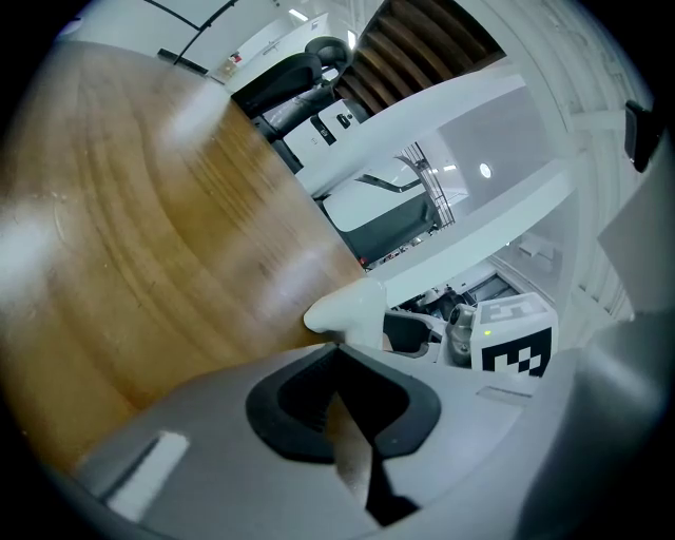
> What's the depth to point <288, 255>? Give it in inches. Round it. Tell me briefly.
The distance between the lens and point <288, 255> is 8 inches.
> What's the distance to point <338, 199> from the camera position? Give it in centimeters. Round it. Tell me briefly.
The depth of point <338, 199> is 126 centimeters.
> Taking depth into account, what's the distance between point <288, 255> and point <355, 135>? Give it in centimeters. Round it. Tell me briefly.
The distance separating point <288, 255> and point <355, 135> is roughly 102 centimeters.
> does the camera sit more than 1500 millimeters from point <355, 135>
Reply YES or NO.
NO
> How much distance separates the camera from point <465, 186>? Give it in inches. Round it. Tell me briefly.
The camera is separated from point <465, 186> by 175 inches.
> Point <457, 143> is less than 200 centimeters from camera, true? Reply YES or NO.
NO
